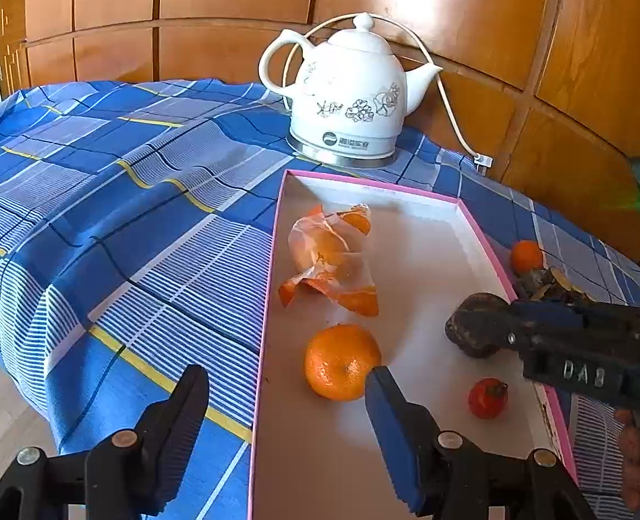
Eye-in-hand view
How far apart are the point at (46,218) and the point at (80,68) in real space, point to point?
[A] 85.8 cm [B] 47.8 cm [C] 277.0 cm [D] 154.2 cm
A
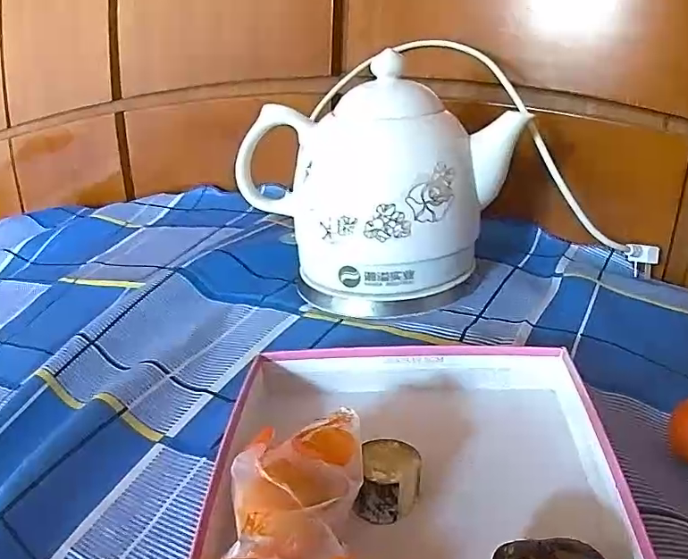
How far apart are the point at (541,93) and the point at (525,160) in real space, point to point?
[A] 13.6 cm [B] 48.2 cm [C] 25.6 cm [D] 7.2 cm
D
